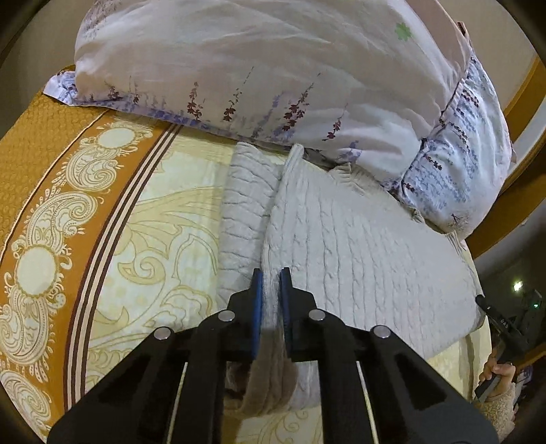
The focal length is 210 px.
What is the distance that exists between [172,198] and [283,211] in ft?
0.29

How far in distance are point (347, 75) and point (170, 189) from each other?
0.646 feet

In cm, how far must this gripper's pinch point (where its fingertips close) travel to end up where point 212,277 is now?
3.9

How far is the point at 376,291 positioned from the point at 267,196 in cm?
12.5

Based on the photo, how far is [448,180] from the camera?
0.28 meters

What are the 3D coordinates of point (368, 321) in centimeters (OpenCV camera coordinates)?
(7.4, 7.7, 13.8)

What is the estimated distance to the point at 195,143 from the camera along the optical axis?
0.655 feet

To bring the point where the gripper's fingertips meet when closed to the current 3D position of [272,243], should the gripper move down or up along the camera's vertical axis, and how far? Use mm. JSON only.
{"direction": "up", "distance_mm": 20}

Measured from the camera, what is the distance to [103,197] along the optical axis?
0.12 m

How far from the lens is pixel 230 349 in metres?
0.07

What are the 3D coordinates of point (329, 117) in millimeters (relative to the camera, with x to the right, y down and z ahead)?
(65, -117, 210)

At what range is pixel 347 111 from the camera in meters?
0.21

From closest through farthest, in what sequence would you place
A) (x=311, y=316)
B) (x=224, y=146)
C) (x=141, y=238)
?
(x=311, y=316)
(x=141, y=238)
(x=224, y=146)

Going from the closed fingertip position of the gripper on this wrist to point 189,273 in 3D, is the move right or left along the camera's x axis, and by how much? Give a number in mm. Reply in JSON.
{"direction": "left", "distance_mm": 53}

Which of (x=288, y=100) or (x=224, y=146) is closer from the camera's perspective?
(x=288, y=100)

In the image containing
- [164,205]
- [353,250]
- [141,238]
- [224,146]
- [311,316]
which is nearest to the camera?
[311,316]

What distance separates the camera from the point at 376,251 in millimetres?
194

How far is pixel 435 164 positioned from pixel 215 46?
1.183 feet

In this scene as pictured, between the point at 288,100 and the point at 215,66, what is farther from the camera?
the point at 288,100

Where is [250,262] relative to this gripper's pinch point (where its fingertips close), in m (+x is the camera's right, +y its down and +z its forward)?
(-0.014, -0.008, 0.005)

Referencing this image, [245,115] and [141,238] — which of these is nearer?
[141,238]

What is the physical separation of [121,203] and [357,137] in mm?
253

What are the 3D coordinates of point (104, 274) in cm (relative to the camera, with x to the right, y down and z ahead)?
(-10.5, 3.3, 9.8)

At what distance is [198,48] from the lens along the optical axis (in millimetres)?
124

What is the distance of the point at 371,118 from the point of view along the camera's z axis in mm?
212

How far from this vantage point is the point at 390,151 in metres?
0.24

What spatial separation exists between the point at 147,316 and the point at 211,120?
0.625ft
